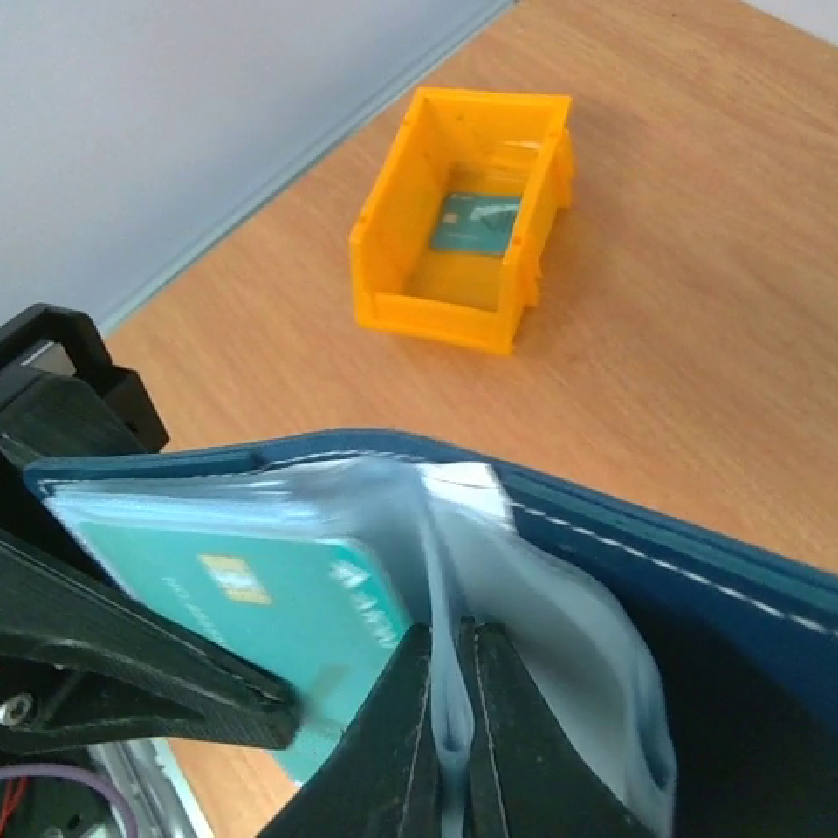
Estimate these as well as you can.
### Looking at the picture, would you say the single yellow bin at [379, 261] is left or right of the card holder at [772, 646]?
left

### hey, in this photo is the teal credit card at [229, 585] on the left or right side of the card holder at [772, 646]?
left

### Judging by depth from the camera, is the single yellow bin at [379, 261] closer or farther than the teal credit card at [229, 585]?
farther

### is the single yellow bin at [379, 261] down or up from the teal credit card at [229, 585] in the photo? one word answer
up

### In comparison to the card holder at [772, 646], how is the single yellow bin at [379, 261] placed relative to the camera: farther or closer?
farther

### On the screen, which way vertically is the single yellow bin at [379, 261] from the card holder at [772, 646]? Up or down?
up

